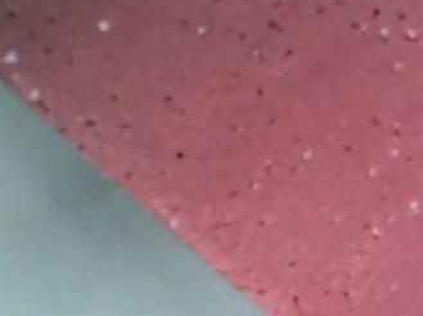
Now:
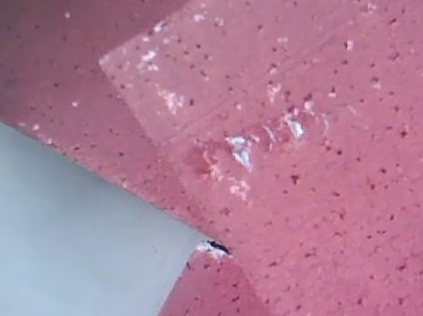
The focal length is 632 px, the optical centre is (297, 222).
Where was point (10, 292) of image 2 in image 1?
out of view
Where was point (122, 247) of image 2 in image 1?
out of view
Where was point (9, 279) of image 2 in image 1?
out of view
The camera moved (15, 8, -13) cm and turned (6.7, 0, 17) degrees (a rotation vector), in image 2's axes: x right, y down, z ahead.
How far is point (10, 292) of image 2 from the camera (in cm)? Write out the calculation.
In image 1: out of view, so can't triangulate
Depth by eye ≈ 27.6 cm
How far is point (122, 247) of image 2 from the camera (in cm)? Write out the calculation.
In image 1: out of view, so can't triangulate
Depth by eye ≈ 27.7 cm
